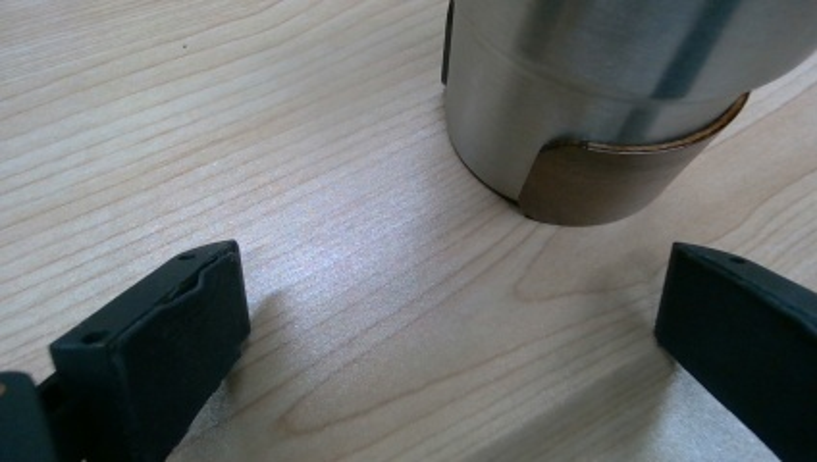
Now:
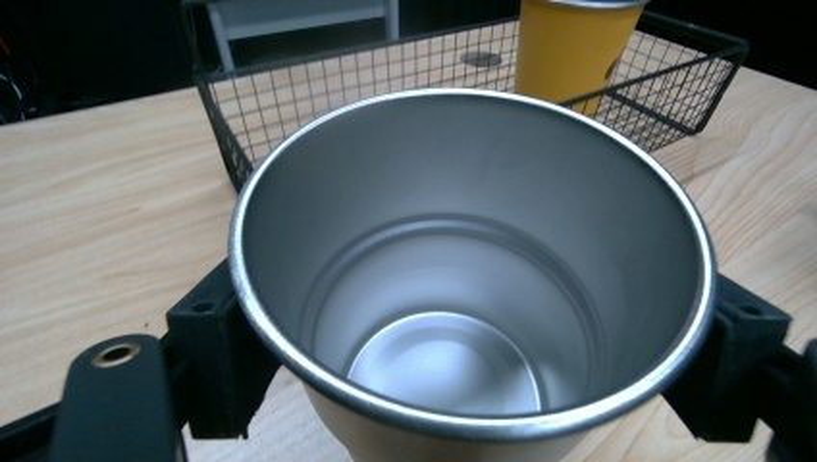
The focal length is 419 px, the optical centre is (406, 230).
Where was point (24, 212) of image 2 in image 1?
out of view
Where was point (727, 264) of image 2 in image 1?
out of view
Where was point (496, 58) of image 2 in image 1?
out of view
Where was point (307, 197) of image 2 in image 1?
out of view
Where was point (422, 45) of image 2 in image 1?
out of view
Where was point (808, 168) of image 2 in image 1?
out of view
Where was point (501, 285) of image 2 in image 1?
out of view
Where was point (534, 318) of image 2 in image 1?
out of view
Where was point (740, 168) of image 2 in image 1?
out of view
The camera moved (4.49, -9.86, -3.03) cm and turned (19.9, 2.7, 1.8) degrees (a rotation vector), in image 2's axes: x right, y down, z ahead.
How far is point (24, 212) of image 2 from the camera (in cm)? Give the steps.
Same point in image 1: out of view, so can't triangulate
Depth ≈ 27.9 cm
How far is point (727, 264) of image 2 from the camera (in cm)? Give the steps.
Same point in image 1: out of view, so can't triangulate
Depth ≈ 25.2 cm
